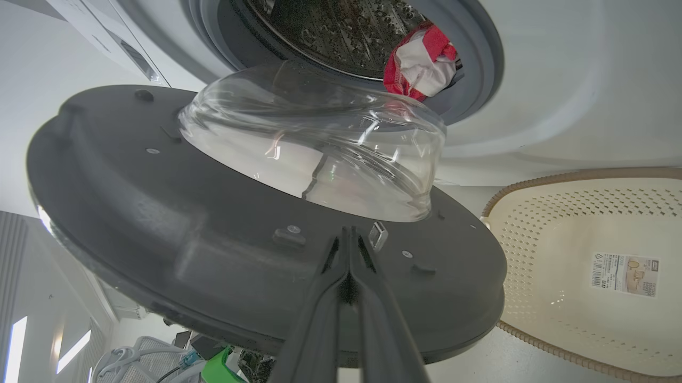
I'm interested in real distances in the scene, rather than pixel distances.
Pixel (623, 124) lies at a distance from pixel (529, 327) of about 0.297 metres.
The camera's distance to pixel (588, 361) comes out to 0.318 metres.
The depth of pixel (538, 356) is 0.474 metres.
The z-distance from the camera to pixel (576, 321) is 0.392 metres.
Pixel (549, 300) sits 0.405 metres from the camera.
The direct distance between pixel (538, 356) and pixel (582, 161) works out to 0.372 metres.
